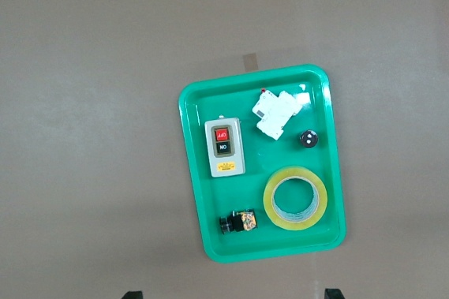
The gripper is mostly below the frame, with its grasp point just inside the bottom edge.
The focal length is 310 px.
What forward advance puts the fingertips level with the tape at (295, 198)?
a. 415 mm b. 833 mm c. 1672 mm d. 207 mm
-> a. 415 mm
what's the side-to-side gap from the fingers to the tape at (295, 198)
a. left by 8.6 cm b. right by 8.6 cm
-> b. right by 8.6 cm
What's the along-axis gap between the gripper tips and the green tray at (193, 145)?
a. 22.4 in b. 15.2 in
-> b. 15.2 in
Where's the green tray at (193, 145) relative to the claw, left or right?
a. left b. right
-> a. left
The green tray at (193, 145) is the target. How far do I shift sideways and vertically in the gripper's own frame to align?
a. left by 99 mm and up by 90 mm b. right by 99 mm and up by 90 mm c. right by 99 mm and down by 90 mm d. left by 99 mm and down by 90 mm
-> a. left by 99 mm and up by 90 mm
